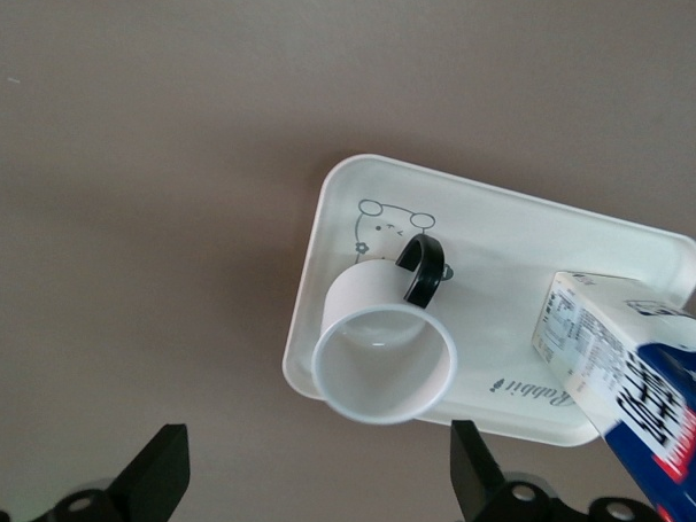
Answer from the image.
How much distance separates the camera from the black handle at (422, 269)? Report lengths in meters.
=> 0.282 m
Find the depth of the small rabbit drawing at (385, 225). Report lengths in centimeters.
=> 34.6 cm
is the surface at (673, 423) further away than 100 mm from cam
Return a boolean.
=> true
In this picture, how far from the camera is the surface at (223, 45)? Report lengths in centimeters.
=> 29.7 cm
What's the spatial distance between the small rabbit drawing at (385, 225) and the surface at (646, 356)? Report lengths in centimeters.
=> 19.0 cm
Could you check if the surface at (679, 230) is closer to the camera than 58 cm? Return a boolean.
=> true
